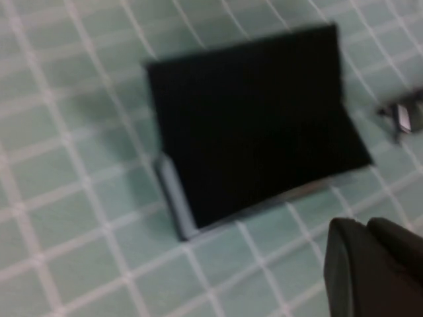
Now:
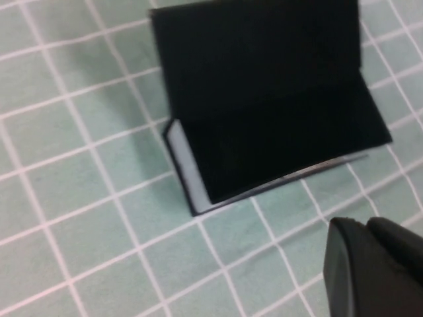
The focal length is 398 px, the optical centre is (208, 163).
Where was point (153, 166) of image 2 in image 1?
[145, 198]
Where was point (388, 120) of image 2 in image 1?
[369, 144]
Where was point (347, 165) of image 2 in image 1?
[332, 188]
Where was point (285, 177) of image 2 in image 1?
[271, 202]
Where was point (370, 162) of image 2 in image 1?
[354, 184]
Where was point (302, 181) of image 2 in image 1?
[288, 205]
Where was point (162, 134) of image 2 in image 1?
[153, 167]
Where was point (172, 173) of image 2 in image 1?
[162, 202]
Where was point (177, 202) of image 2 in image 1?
[169, 230]
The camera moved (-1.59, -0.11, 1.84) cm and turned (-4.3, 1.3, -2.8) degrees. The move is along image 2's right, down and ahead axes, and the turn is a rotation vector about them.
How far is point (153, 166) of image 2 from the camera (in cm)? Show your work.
In image 1: (145, 198)
Lens distortion: small
Corrected for the turn = (145, 198) rotated by (4.3, -1.3, 2.8) degrees = (135, 165)
Parallax in x = 135 − 153 = -18 px
Pixels from centre = 135 − 208 = -73 px
Depth = (focal length × move right − pixels from centre × move ahead) ÷ parallax = (398 × (-1.59) − (-73) × 1.84) ÷ (-18) = (-632.82 − (-134.32)) ÷ (-18) = -498.5 ÷ (-18) = 27.7 cm
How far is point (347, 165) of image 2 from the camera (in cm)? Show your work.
In image 1: (332, 188)
Lens distortion: small
Corrected for the turn = (332, 188) rotated by (4.3, -1.3, 2.8) degrees = (321, 164)
Parallax in x = 321 − 347 = -26 px
Pixels from centre = 321 − 208 = 113 px
Depth = (focal length × move right − pixels from centre × move ahead) ÷ parallax = (398 × (-1.59) − 113 × 1.84) ÷ (-26) = (-632.82 − 207.92) ÷ (-26) = -840.74 ÷ (-26) = 32.3 cm
